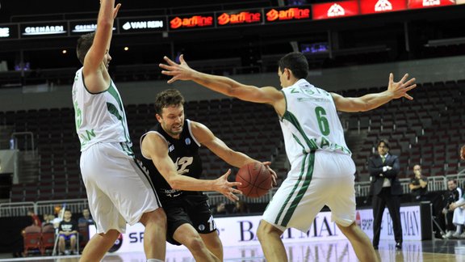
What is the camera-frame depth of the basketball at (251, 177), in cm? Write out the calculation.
Opposite edges: (235, 179), (272, 179)
Actual size across the view ≈ 28.6 cm
Apparent size = 272 - 235 = 37 px
Focal length ≈ 690 px
Depth = focal length · actual size / apparent size = 690 · 28.6 / 37 = 533.4 cm
